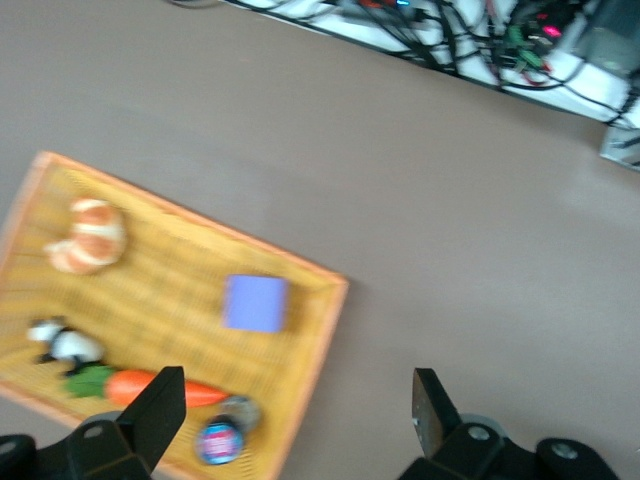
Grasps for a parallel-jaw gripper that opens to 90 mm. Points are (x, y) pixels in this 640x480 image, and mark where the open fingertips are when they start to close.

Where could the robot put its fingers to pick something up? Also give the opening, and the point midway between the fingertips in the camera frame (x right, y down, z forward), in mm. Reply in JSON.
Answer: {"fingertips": [[223, 298], [295, 302]], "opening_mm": 86, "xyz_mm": [-76, 67, 462]}

